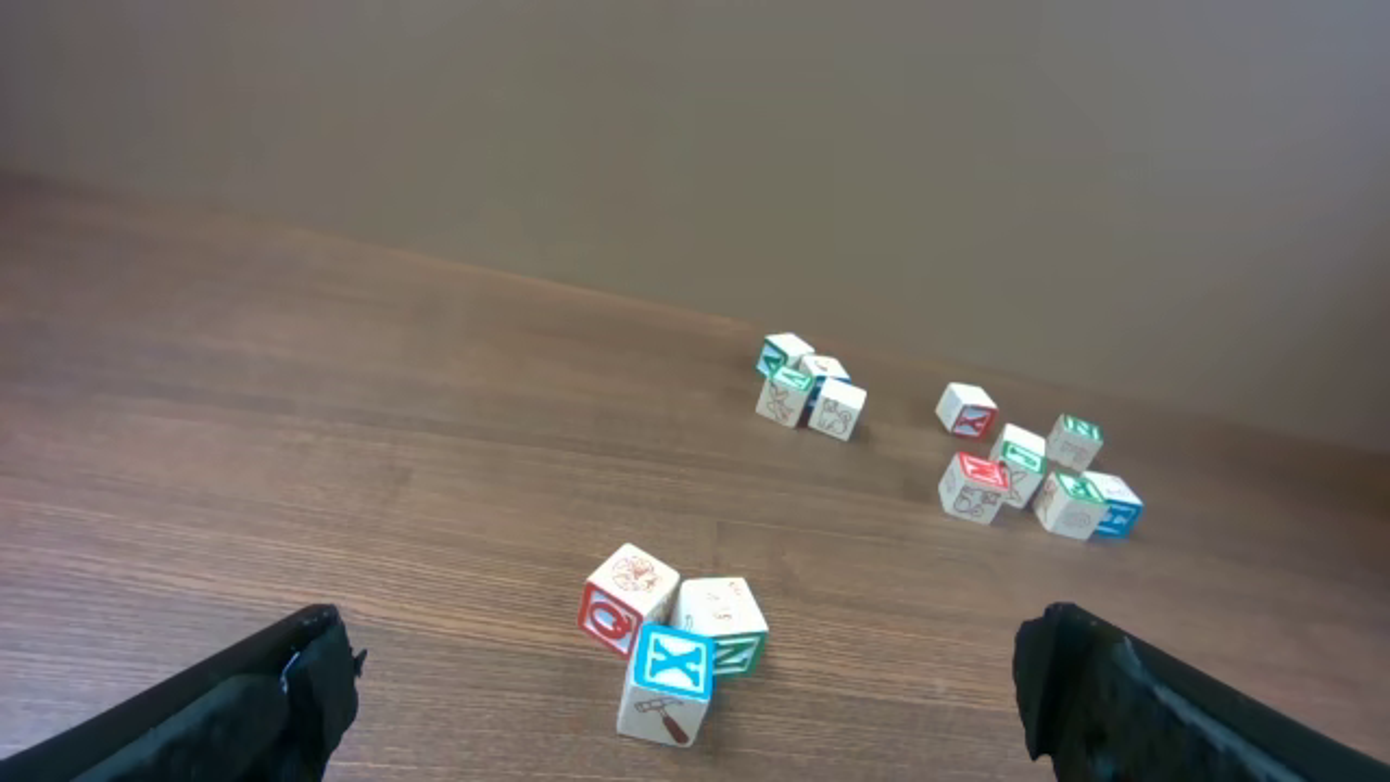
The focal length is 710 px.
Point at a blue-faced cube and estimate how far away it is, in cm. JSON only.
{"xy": [667, 685], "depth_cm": 25.7}
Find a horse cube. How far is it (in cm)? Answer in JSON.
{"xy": [630, 587], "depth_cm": 29.3}
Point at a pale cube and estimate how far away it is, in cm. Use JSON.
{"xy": [971, 487], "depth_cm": 44.0}
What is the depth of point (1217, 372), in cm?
68.8
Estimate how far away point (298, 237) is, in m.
0.568
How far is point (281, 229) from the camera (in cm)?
57.2
